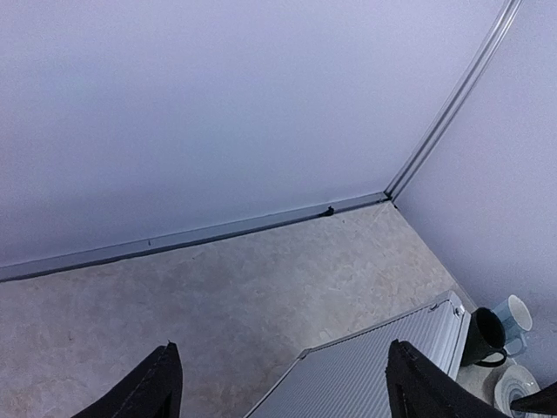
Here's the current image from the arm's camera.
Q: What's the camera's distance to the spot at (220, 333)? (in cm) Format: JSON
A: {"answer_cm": 36.3}
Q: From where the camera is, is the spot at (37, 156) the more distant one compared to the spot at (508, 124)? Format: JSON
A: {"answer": false}
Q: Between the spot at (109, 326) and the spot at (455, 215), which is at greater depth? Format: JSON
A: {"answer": "spot at (455, 215)"}
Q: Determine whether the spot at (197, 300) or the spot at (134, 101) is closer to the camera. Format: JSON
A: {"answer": "spot at (134, 101)"}
